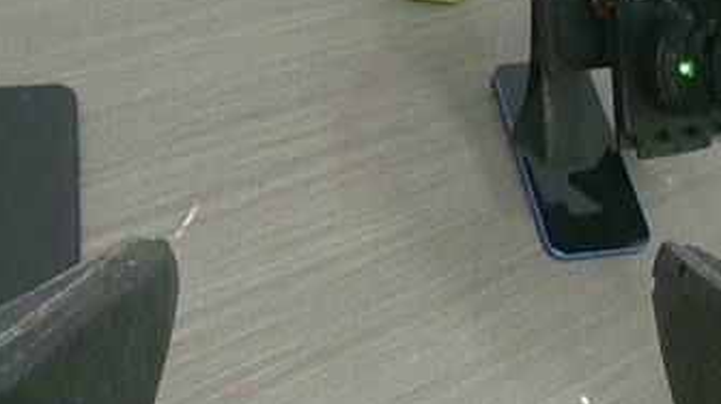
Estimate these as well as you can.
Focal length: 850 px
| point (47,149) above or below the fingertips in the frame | Above |
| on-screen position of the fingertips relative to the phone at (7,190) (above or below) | Below |
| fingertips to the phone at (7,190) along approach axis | 0.194 m |
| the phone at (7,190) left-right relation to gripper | Left |
